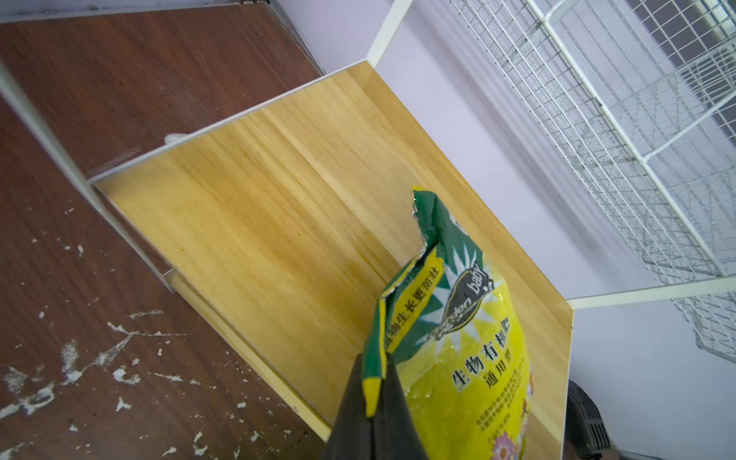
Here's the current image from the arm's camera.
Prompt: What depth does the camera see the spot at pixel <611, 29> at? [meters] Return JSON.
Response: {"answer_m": 0.270}

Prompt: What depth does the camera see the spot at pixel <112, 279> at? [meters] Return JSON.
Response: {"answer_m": 0.248}

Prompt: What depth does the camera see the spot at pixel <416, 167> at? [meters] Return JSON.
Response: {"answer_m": 0.203}

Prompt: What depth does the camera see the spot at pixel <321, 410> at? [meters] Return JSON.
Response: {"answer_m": 0.114}

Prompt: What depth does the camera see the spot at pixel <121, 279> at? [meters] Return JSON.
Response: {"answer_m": 0.251}

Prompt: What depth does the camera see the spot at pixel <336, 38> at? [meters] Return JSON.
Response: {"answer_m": 0.439}

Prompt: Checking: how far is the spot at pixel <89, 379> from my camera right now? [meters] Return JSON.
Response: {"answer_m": 0.220}

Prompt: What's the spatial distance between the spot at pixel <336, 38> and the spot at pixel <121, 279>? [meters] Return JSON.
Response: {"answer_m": 0.434}

